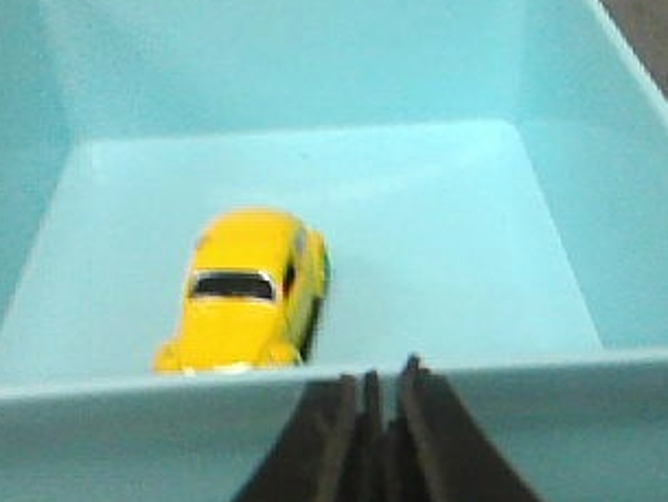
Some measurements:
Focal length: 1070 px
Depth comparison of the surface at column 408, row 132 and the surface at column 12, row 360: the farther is the surface at column 408, row 132.
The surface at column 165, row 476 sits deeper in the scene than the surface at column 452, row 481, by 14.2 cm.
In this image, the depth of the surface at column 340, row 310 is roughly 40.7 cm.
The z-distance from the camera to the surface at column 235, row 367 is 34.2 cm.
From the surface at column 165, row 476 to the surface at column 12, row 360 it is 17.3 cm.
